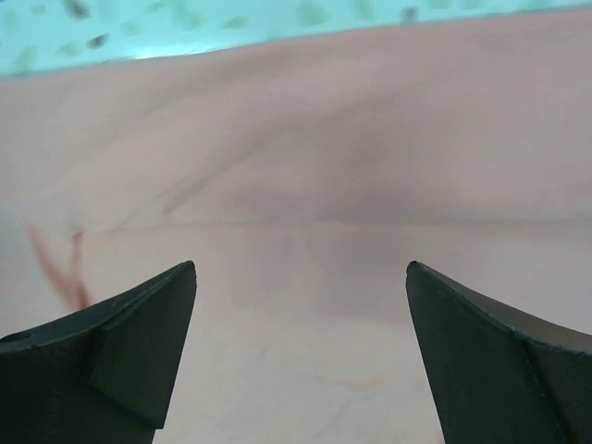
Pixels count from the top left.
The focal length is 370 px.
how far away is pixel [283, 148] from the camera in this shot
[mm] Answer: 221
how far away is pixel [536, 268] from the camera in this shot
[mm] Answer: 213
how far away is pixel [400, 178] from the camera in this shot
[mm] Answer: 213
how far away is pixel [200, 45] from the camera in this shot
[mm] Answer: 212
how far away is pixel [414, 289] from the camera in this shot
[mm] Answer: 140
